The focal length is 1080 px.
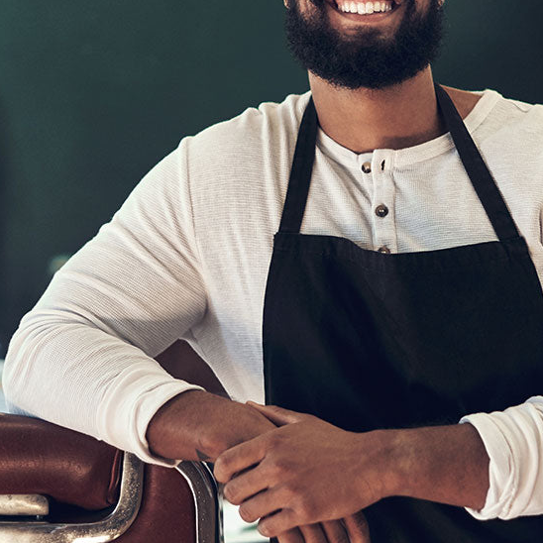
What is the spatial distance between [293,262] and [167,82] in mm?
1844

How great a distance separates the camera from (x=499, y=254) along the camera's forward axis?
1.45 metres

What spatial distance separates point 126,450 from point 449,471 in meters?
0.37

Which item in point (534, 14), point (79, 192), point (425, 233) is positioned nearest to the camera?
point (425, 233)

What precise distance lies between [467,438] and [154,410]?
0.37 meters

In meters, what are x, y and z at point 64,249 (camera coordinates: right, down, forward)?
(-0.99, -0.11, 5.14)

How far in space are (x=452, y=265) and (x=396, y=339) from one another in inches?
4.9

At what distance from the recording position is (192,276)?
1582 mm

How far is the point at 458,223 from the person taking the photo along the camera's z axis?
1508 mm

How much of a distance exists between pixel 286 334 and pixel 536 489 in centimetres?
38

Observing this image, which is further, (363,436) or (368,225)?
(368,225)

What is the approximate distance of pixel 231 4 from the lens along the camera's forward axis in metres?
3.63

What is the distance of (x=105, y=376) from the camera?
1.37m

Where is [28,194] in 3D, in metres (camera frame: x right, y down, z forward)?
(-1.25, -0.39, 5.50)

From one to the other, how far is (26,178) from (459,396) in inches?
173

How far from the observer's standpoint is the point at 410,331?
1445mm

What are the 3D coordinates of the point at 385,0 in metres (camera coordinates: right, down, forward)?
(0.17, -0.40, 1.57)

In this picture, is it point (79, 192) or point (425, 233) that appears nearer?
point (425, 233)

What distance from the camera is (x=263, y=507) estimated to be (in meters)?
1.29

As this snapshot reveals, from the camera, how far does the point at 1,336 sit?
414 cm

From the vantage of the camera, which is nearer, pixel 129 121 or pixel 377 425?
pixel 377 425

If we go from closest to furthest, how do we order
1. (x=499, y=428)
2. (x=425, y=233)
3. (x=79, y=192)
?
(x=499, y=428) < (x=425, y=233) < (x=79, y=192)

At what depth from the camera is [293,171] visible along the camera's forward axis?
1.56 m
